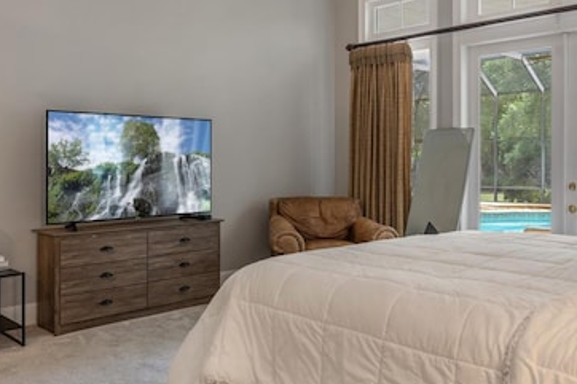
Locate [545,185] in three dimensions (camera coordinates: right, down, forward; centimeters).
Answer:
(206, -6, 503)

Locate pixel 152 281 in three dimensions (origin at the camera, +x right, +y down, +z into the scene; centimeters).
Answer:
(-102, 66, 467)

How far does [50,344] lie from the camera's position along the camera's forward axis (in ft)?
13.1

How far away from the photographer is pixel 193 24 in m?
5.23

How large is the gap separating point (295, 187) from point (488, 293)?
4350mm

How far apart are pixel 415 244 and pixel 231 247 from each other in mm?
3018

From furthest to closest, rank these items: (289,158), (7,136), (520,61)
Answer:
(289,158)
(520,61)
(7,136)

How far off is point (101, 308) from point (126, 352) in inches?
25.7

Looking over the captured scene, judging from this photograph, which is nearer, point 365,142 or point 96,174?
point 96,174

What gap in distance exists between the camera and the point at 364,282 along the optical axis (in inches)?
81.2

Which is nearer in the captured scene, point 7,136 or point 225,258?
point 7,136

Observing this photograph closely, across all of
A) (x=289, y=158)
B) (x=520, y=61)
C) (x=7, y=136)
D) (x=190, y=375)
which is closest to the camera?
(x=190, y=375)

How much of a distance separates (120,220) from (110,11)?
1.62 m

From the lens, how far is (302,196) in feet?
19.7

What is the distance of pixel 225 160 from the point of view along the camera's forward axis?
5.55 metres

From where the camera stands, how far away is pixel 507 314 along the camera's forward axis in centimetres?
171

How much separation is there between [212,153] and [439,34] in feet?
7.54

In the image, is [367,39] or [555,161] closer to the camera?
[555,161]

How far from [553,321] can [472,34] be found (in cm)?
416

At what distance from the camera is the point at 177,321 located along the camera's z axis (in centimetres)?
456

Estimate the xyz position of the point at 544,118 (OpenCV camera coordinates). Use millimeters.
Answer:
(2063, -599, 5020)

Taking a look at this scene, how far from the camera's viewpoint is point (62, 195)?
4269 mm

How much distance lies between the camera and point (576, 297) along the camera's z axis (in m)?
1.79
